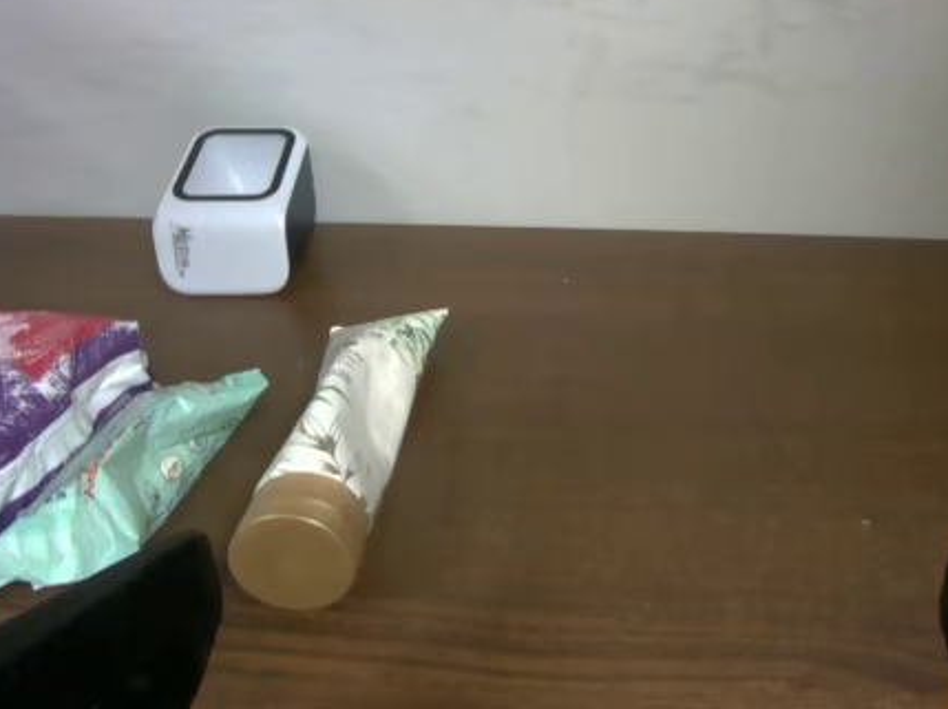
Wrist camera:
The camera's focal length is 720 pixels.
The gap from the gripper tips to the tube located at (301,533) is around 0.21 m.
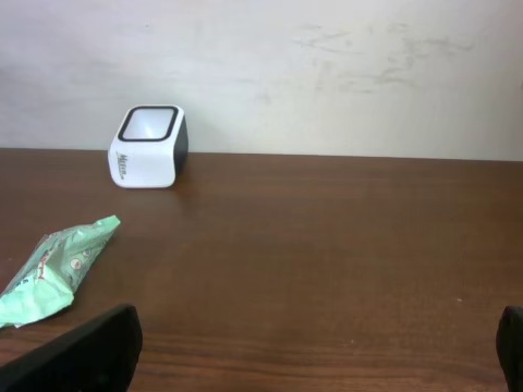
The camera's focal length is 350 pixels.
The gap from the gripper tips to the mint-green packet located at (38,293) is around 0.31 m.
